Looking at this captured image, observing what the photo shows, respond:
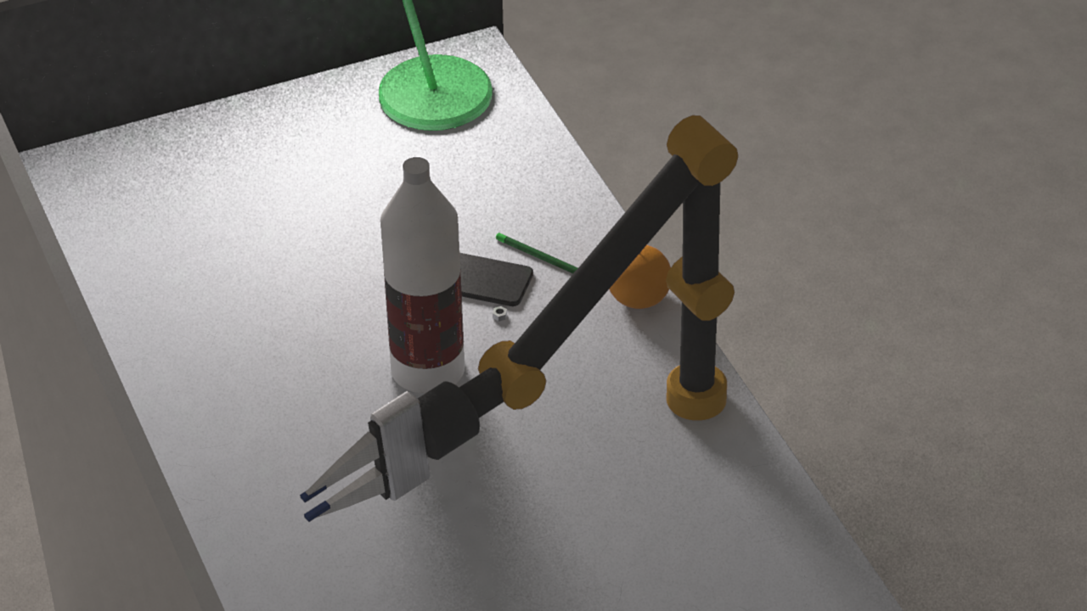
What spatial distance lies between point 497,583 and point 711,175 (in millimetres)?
504

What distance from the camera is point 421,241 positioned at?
9.942ft

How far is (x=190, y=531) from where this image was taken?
119.32 inches

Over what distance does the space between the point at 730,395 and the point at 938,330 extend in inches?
60.26

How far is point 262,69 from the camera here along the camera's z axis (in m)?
3.602

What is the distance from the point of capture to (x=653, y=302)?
3.263 m

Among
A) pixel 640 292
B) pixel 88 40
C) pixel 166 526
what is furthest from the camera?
pixel 88 40

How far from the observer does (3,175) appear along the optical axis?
313.4 centimetres

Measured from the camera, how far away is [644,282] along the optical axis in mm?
3241

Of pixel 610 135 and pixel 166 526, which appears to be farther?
pixel 610 135

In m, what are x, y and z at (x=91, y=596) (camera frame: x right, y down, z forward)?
(-0.591, 0.381, 3.551)

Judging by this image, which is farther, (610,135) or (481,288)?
(610,135)

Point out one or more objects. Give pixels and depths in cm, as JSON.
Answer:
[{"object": "bottle", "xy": [422, 283], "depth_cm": 307.0}]

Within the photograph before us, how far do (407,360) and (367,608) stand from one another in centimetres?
34.3

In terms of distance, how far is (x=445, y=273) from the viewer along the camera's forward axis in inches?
121.04

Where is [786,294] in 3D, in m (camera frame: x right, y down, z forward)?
(0.422, -0.018, 4.711)

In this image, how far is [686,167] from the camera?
9.513ft

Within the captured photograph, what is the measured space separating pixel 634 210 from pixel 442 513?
41.5 cm
